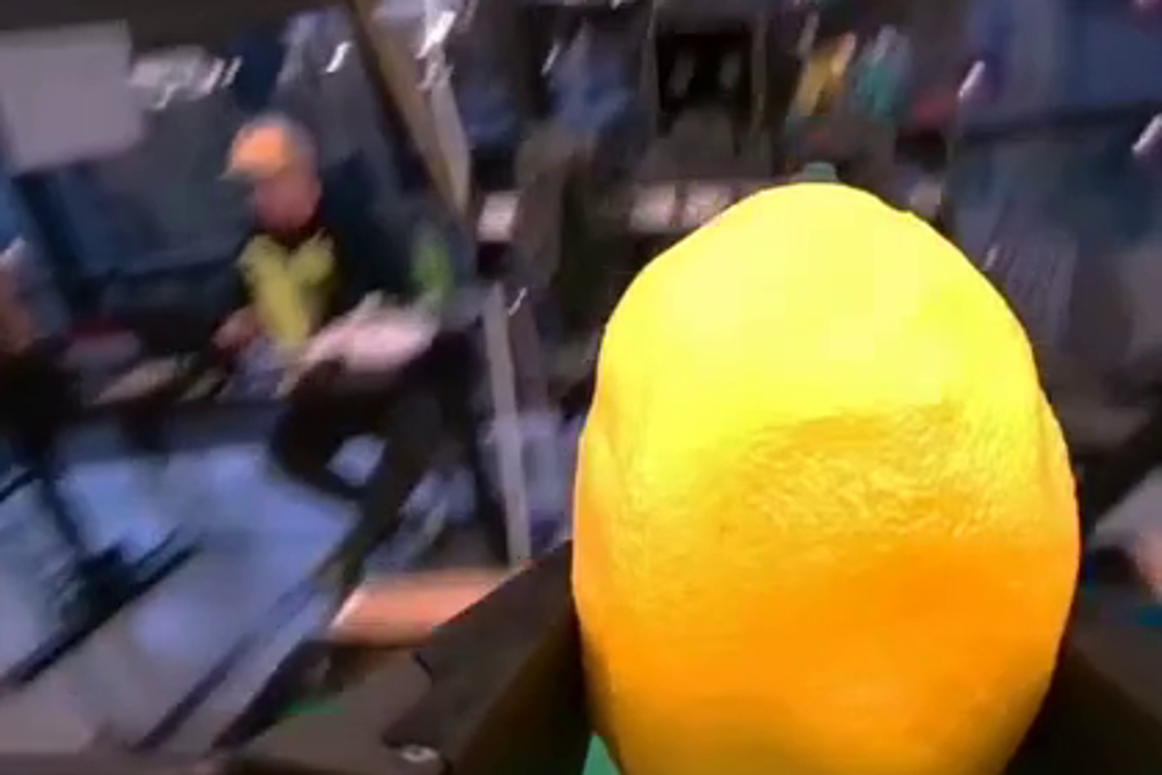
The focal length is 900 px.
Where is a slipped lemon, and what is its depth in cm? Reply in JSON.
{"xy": [823, 527], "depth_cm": 7.6}
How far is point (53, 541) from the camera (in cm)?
305.6
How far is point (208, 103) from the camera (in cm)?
320.1
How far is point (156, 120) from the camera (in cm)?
319.3
